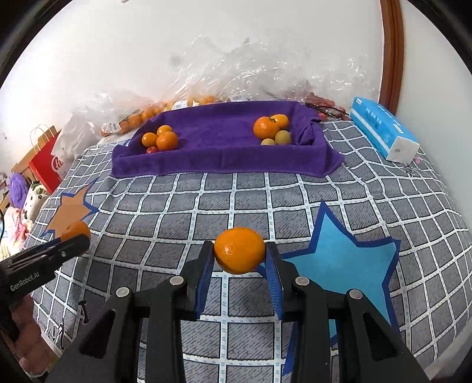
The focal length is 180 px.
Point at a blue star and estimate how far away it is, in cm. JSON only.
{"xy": [345, 262], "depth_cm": 14.3}
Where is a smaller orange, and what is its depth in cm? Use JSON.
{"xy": [239, 250], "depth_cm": 10.6}
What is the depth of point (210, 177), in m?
0.249
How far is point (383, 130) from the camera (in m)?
0.227
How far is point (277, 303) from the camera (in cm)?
7.2
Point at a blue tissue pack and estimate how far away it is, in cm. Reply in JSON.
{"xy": [383, 130], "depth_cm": 22.6}
